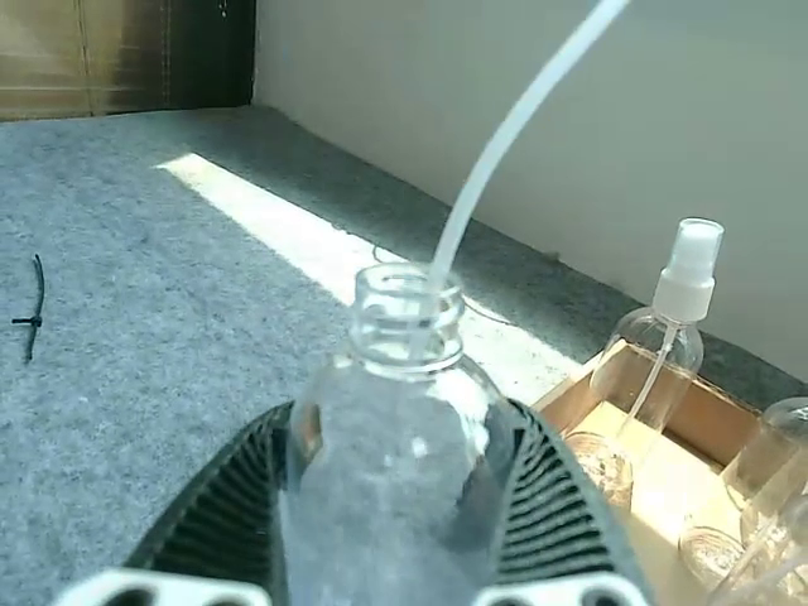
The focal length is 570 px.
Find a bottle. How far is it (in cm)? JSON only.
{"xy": [399, 442], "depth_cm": 10.4}
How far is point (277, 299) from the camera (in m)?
0.386
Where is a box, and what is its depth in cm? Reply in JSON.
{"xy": [711, 426], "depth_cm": 32.7}
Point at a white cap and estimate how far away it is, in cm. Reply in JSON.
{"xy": [683, 296], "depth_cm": 24.2}
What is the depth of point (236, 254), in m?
0.426
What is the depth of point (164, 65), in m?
0.648
